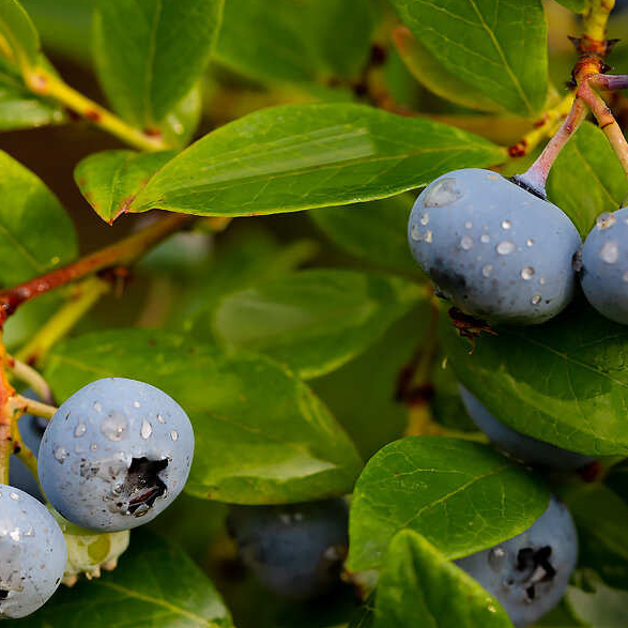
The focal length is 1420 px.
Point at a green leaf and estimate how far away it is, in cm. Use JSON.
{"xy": [309, 159], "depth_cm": 12.1}
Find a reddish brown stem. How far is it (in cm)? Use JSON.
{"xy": [36, 282], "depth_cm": 13.2}
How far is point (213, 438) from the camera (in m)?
0.128
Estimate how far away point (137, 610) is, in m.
0.132
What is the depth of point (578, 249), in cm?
11.0
